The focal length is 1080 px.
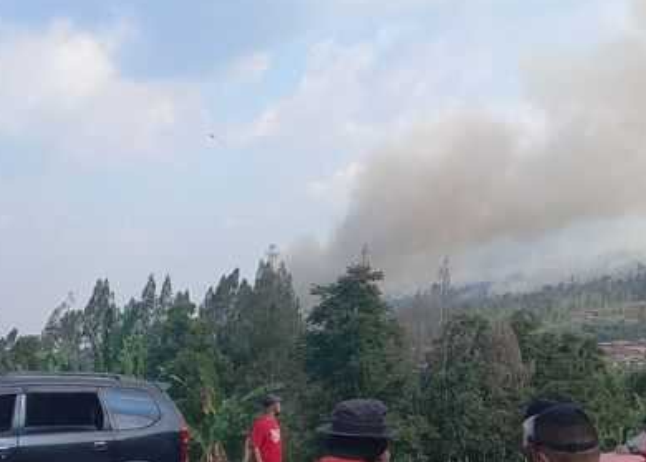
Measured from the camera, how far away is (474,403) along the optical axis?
32.3 meters

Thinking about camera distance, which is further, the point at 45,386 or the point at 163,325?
the point at 163,325

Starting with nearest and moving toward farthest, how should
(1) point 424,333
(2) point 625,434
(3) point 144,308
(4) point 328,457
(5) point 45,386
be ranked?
(4) point 328,457
(5) point 45,386
(3) point 144,308
(2) point 625,434
(1) point 424,333

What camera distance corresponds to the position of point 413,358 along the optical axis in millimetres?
35550

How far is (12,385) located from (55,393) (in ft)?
1.39

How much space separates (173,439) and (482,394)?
23.9 meters

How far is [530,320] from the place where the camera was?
41.3 m

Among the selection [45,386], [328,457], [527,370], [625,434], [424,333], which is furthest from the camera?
[424,333]

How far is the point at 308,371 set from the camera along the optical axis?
30.9 m

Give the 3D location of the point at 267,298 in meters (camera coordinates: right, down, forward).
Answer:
(-1.75, 2.15, 34.26)

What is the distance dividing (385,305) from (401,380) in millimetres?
2453

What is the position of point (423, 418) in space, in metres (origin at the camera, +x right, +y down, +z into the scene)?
(2.97, 5.55, 32.15)

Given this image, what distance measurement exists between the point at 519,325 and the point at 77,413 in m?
31.5

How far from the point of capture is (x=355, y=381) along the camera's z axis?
30.1 meters

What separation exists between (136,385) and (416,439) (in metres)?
20.8

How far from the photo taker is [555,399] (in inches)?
147

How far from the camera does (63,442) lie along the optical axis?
10029 millimetres

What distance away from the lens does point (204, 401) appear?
17405 millimetres

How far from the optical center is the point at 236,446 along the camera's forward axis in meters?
19.9

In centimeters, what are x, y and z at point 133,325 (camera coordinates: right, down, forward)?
(-350, 175, 1998)

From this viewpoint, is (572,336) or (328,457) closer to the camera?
(328,457)

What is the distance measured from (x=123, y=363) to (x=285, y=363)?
15366 mm

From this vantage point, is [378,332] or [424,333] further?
[424,333]
